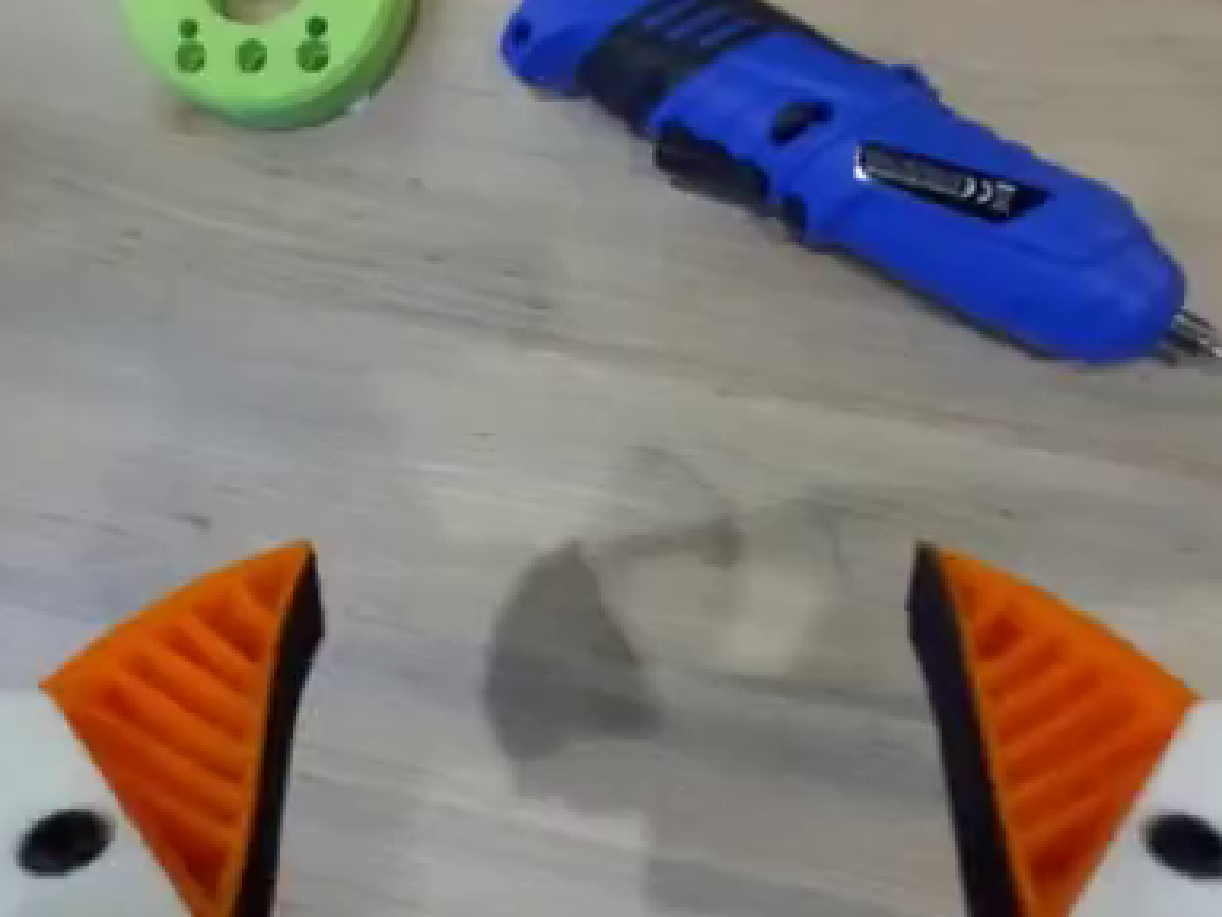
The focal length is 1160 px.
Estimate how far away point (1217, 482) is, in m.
0.346
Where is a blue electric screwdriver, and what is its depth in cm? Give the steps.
Location: (800, 128)
Edges: (847, 251), (925, 84)
Apparent size = sqrt((925 - 847)^2 + (251 - 84)^2) = 184 px
Physical size: about 5.0 cm
Distance = focal length * physical size / apparent size = 1160 * 5.0 / 184 = 31.5 cm
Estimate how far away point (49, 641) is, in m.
0.379
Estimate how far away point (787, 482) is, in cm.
35.7
